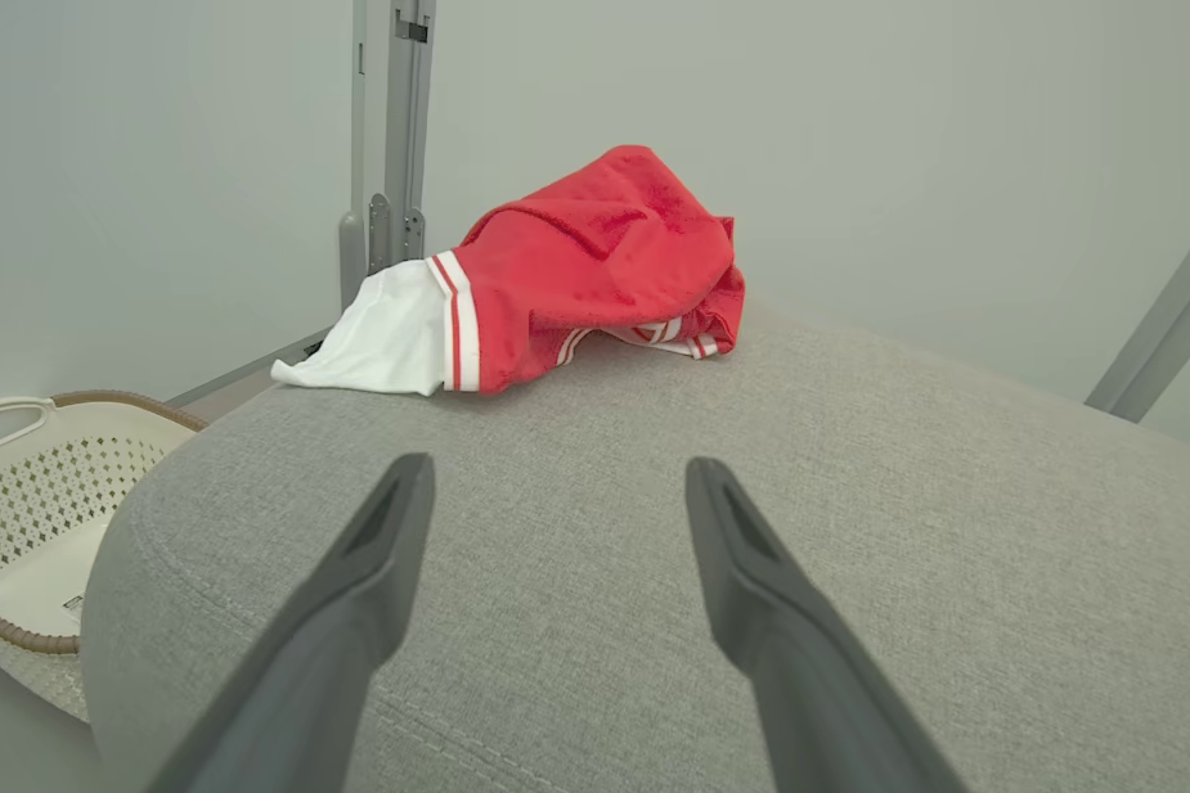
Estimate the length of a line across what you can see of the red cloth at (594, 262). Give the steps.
Real span ≈ 18.7 cm
Edge pixels: (444, 288), (731, 240)
Span in pixels = √((731 − 444)² + (288 − 240)²) = 291 px
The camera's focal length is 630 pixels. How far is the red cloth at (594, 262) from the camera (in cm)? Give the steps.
Distance = focal length × real span / span in pixels = 630 × 18.7 / 291 = 40.5 cm
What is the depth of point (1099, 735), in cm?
22.6
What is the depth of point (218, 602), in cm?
24.5
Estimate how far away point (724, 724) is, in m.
0.220
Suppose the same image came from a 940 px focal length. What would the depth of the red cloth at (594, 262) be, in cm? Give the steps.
Distance = focal length × real span / span in pixels = 940 × 18.7 / 291 = 60.4 cm
